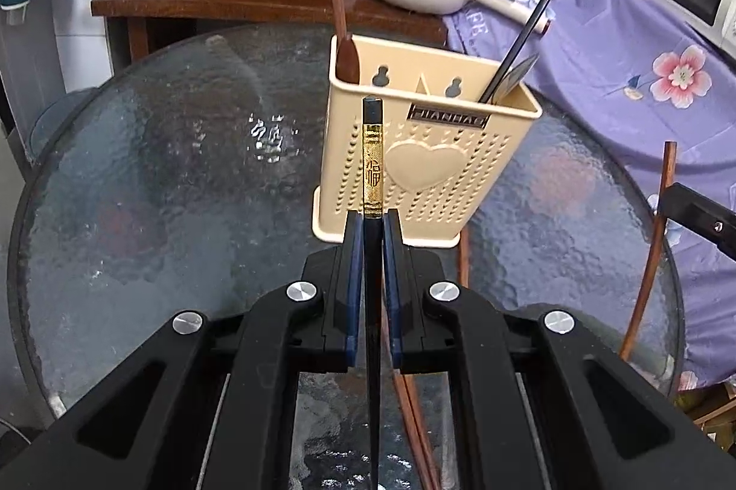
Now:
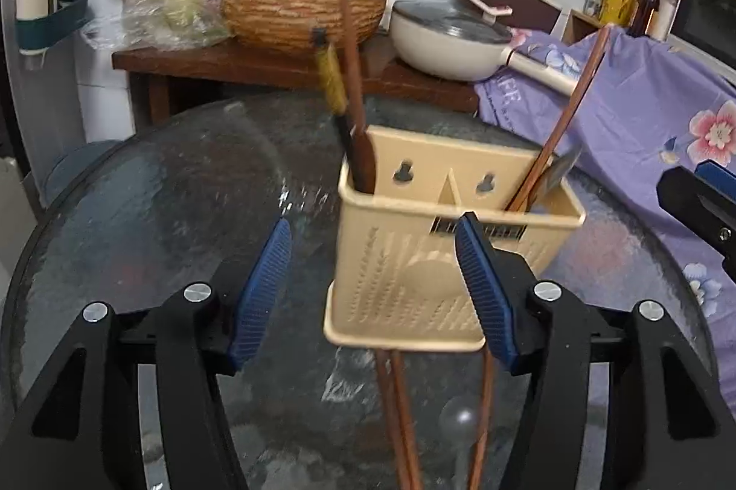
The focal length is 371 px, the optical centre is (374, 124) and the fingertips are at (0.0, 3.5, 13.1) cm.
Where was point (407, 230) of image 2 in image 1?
[388, 114]
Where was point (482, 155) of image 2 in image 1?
[450, 60]
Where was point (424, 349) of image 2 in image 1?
[406, 242]
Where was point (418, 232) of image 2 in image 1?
[397, 117]
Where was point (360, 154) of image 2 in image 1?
[345, 54]
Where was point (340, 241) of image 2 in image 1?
[329, 128]
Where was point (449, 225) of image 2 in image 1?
[423, 112]
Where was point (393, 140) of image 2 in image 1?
[372, 45]
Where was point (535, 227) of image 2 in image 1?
[497, 116]
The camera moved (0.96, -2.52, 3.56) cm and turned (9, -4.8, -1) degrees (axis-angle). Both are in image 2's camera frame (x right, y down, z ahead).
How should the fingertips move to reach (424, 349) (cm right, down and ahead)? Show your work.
Match in image 1: (406, 242)
Lens distortion: too large to triangulate
Depth by eye ~ 25.4 cm
Right of the camera ~ 4.0 cm
Down from the camera ~ 17.8 cm
Offset = (right, down, depth) - fingertips = (4.0, 17.8, 25.4) - (0.0, 3.5, 13.1) = (4.0, 14.3, 12.3) cm
Would the fingertips close on that exact spot? no
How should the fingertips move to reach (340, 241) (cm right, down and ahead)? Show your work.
Match in image 1: (329, 128)
Lens distortion: too large to triangulate
Depth by eye ~ 19.5 cm
Right of the camera ~ -1.9 cm
Down from the camera ~ 6.4 cm
Offset = (right, down, depth) - fingertips = (-1.9, 6.4, 19.5) - (0.0, 3.5, 13.1) = (-1.9, 2.9, 6.4) cm
Would the fingertips close on that exact spot? no
